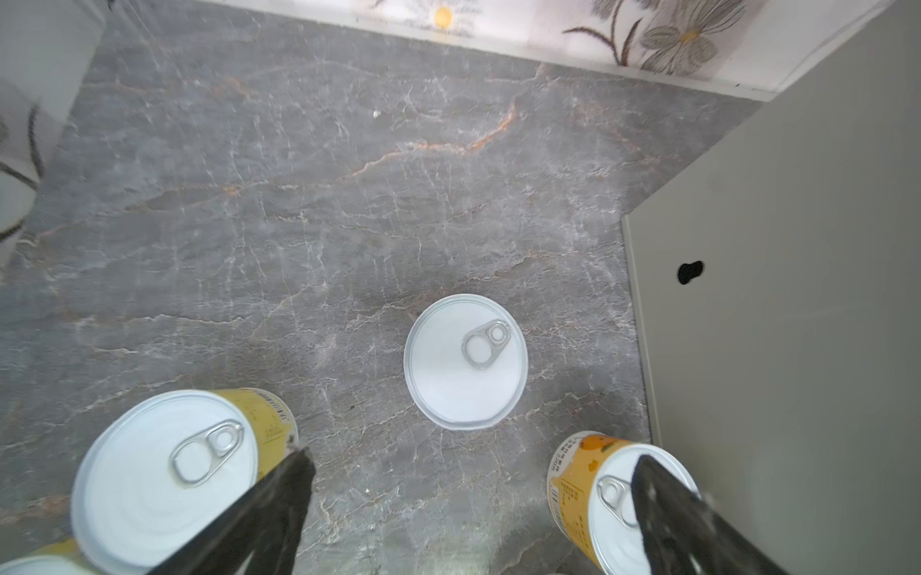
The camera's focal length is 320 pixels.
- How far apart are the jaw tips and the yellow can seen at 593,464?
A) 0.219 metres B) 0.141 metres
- B) 0.141 metres
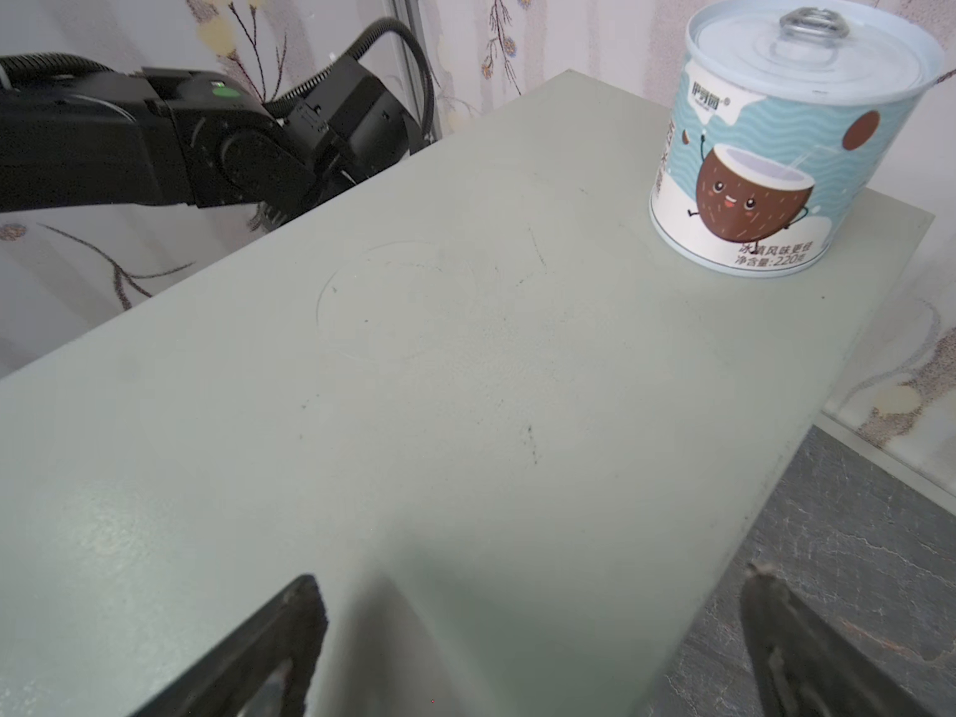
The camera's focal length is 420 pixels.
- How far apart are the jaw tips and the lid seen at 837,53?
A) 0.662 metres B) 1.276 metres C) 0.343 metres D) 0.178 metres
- D) 0.178 metres
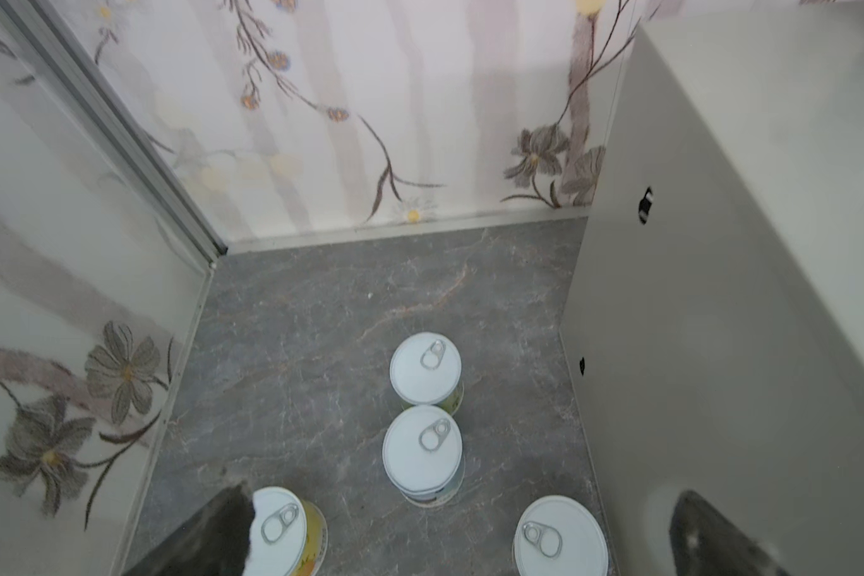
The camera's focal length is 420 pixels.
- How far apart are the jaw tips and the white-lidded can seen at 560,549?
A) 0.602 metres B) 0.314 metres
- B) 0.314 metres
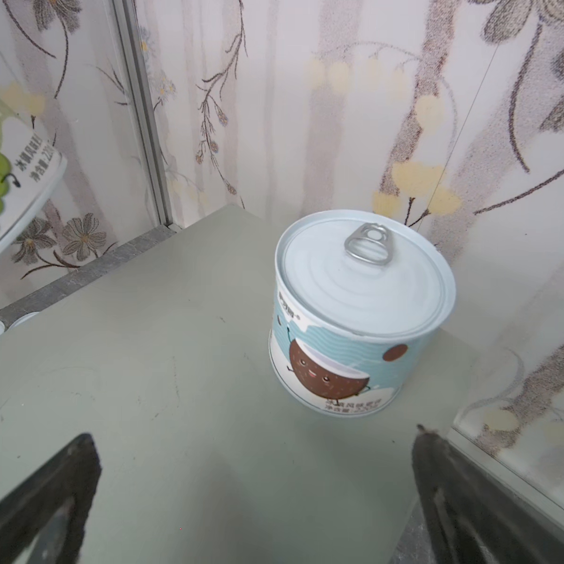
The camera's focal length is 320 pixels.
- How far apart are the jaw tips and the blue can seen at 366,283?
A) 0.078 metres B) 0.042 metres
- A) 0.078 metres
